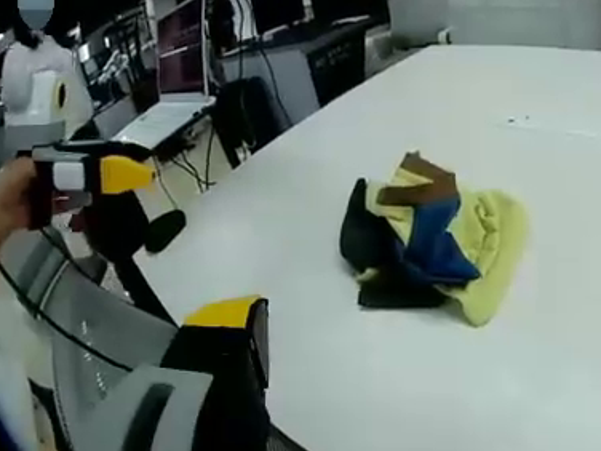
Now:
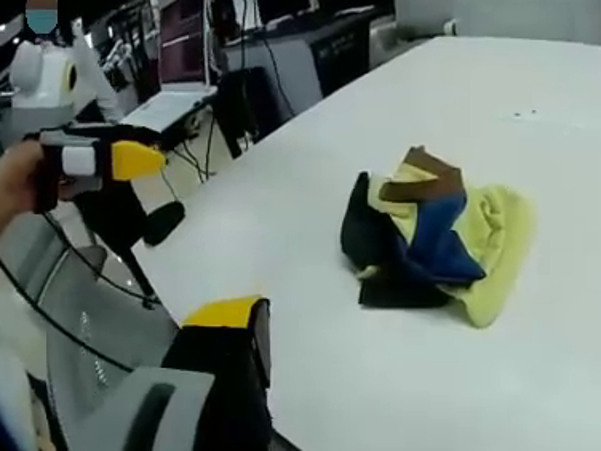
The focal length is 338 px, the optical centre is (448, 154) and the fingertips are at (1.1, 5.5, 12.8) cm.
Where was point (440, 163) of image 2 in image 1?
[435, 168]
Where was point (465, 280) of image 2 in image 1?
[461, 280]
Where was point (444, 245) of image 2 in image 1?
[440, 247]
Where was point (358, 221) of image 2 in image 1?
[357, 226]
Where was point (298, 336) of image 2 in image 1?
[299, 340]
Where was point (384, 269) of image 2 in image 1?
[382, 271]
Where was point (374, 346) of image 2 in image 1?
[374, 346]
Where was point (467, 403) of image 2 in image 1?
[466, 400]
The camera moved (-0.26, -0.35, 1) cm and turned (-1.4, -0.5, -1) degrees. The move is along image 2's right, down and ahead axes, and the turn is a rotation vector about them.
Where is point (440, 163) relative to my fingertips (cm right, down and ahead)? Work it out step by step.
In image 1: (435, 168)
Lens distortion: small
With the camera's turn undone = (435, 168) rotated by (1.4, 0.5, 1) degrees = (438, 160)
Shift in y = 160 - 163 = -3 px, too small to triangulate
Estimated depth ≈ 31.6 cm
Right of the camera = (x - centre x) × depth / focal length = (440 - 448) × 31.6 / 338 = -0.7 cm
Down from the camera = (y - centre y) × depth / focal length = (163 - 154) × 31.6 / 338 = 0.8 cm
From the fingertips = (right, down, depth) - fingertips = (-0.7, 0.8, 31.6) - (1.1, 5.5, 12.8) = (-1.8, -4.7, 18.8) cm
Would closing now pinch that exact spot? no
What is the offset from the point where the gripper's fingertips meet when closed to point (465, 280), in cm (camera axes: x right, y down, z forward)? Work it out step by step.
In image 1: (461, 280)
Lens distortion: small
With the camera's turn undone = (461, 280) rotated by (1.4, 0.5, 1) degrees = (462, 271)
Shift in y = 271 - 280 = -9 px, too small to triangulate
Estimated depth ≈ 28.8 cm
Right of the camera ≈ 1.5 cm
Down from the camera ≈ 11.3 cm
From the fingertips = (right, down, depth) - fingertips = (1.5, 11.3, 28.8) - (1.1, 5.5, 12.8) = (0.4, 5.8, 16.0) cm
Would closing now pinch that exact spot? no
